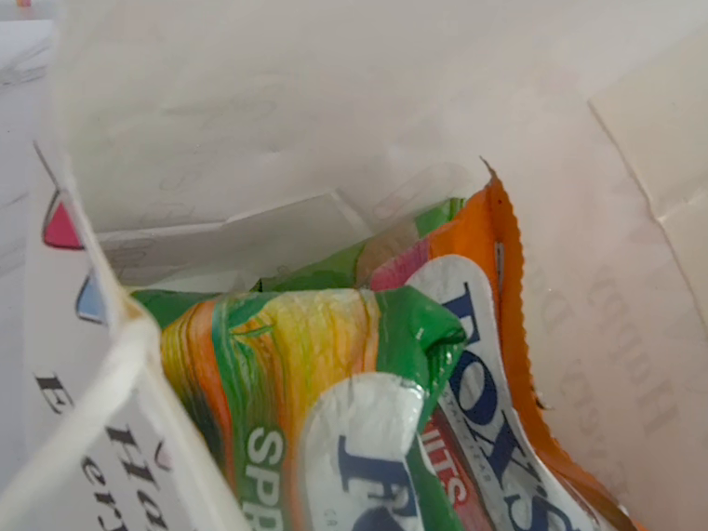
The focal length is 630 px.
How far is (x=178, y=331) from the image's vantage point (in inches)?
5.92

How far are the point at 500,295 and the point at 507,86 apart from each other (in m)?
0.062

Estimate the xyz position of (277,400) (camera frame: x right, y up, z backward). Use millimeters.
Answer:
(-18, -28, -141)

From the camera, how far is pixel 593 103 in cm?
21.1

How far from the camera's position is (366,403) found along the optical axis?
0.137 meters

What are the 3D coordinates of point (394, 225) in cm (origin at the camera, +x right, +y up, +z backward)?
(1.5, 1.6, -25.5)

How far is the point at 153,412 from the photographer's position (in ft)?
0.305

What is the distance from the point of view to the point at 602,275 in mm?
226

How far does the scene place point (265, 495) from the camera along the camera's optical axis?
0.137m

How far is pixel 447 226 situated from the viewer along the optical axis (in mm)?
222

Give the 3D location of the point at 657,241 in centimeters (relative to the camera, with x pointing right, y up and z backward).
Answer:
(9.7, 0.8, -21.6)

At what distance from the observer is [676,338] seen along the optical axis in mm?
215

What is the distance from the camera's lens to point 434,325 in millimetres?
150
